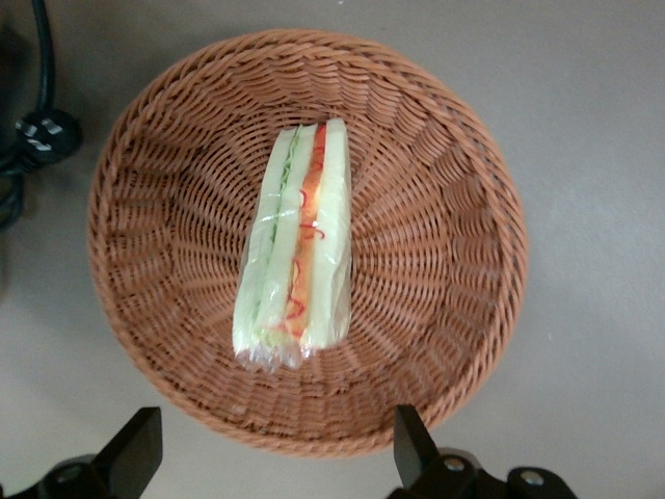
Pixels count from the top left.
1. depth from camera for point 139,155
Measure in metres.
0.248 metres
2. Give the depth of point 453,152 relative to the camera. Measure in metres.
0.244 metres
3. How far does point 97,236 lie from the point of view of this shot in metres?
0.255 metres
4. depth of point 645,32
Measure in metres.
0.254 metres
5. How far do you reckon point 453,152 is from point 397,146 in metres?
0.040 metres
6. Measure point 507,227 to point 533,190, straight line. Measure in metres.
0.066 metres
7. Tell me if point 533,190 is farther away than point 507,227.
Yes
